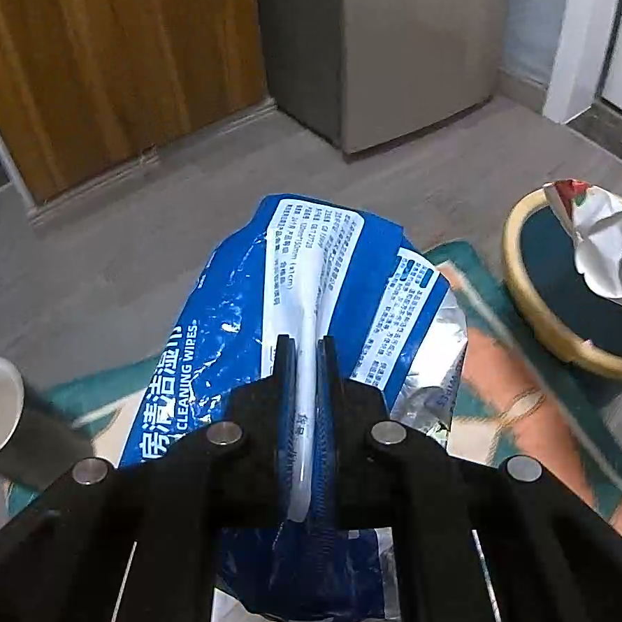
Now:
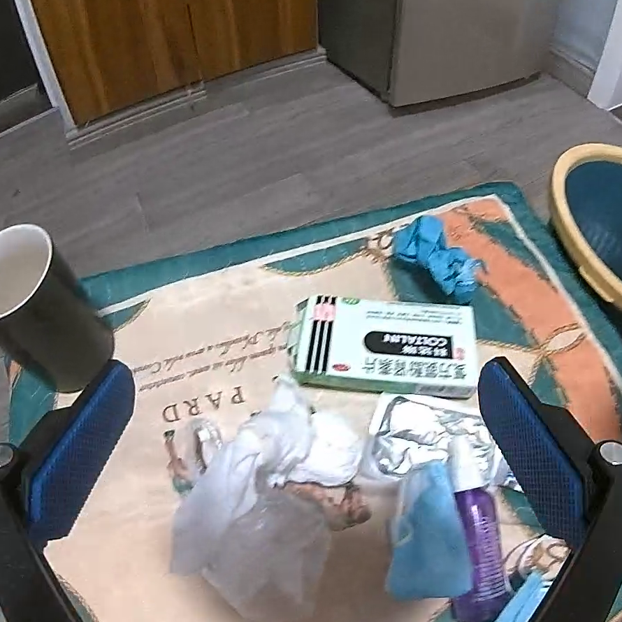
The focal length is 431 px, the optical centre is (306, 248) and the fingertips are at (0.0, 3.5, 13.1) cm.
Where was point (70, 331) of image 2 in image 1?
[48, 447]
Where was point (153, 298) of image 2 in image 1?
[125, 405]
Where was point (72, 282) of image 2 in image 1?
[45, 404]
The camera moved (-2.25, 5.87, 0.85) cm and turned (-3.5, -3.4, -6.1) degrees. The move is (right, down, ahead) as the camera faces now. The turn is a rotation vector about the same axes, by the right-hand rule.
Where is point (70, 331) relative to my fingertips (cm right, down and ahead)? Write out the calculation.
Match in image 1: (48, 447)
Lens distortion: too large to triangulate
Depth by eye ≈ 26.2 cm
Right of the camera ≈ -16.3 cm
Down from the camera ≈ 5.7 cm
Offset = (right, down, depth) − fingertips = (-16.3, 5.7, 26.2) − (0.0, 3.5, 13.1) = (-16.3, 2.2, 13.1) cm
If I closed now, would that point be between the fingertips? no
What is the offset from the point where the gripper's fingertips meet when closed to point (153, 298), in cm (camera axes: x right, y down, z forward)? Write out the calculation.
Match in image 1: (125, 405)
Lens distortion: too large to triangulate
Depth by eye ≈ 34.7 cm
Right of the camera ≈ -12.9 cm
Down from the camera ≈ 4.2 cm
Offset = (right, down, depth) − fingertips = (-12.9, 4.2, 34.7) − (0.0, 3.5, 13.1) = (-12.9, 0.7, 21.6) cm
If I closed now, would that point be between the fingertips? no
